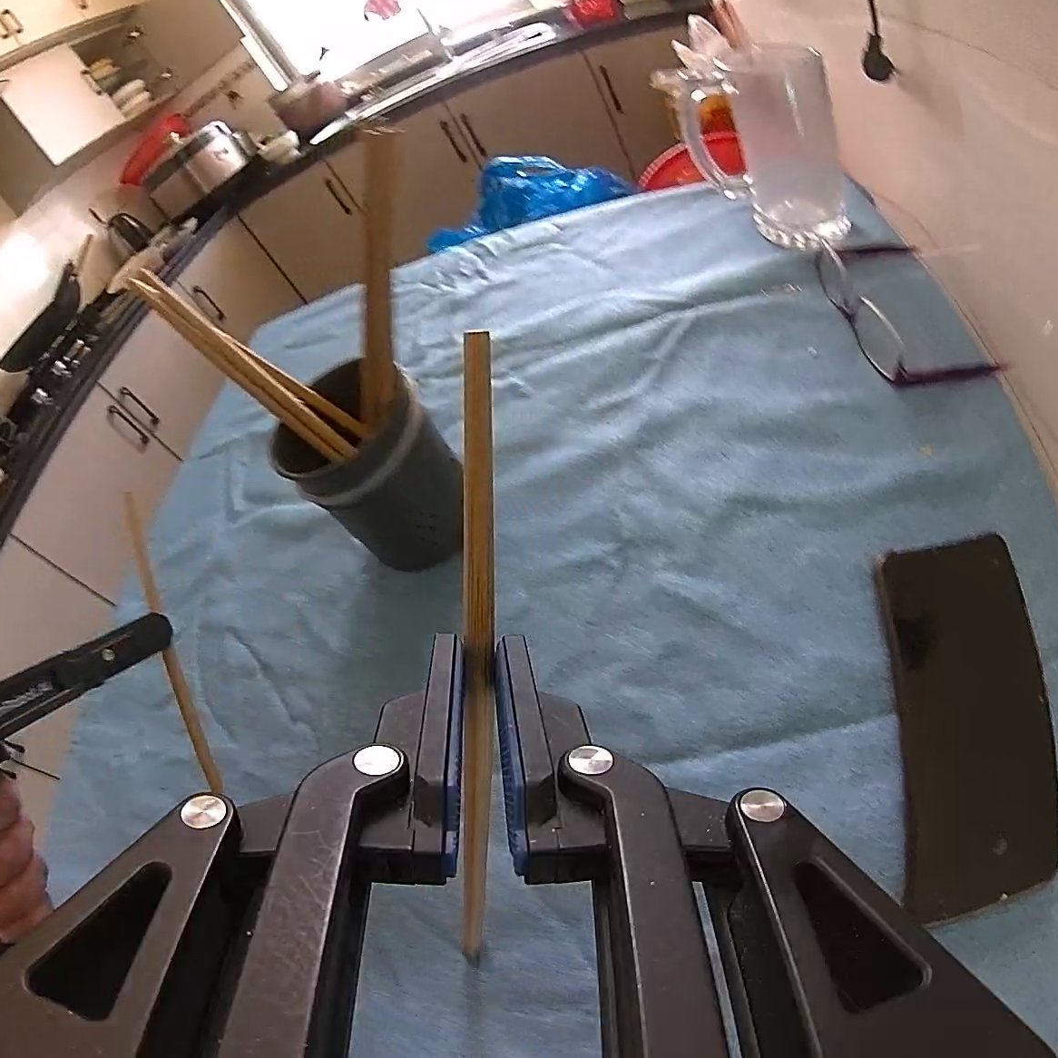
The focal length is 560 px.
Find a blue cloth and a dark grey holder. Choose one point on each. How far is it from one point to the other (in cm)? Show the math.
Blue cloth: pixel (709, 470), depth: about 27.6 cm
Dark grey holder: pixel (396, 494), depth: about 27.5 cm
Offset in the image plane: about 16.3 cm
Depth offset = 27.6 - 27.5 = 0.1 cm
Straight-line distance = sqrt(offset in the image plane^2 + depth offset^2) = sqrt(16.3^2 + 0.1^2) = 16.3 cm
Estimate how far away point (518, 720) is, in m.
0.092
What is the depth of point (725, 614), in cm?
23.0
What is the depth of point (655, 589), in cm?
25.4
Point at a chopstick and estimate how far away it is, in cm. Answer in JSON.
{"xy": [381, 142], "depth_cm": 19.5}
